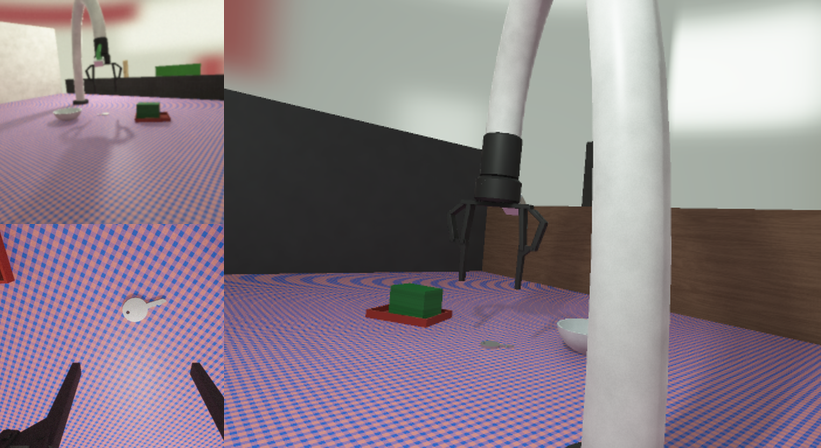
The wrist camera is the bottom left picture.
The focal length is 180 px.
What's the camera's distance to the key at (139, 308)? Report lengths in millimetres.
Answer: 197 mm
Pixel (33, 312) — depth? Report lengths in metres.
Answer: 0.21 m
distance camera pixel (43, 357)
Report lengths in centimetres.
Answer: 24 cm
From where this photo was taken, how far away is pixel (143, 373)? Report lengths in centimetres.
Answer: 24 cm
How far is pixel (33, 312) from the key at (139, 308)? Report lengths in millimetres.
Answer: 118 mm
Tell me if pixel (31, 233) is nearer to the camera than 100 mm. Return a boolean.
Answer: false
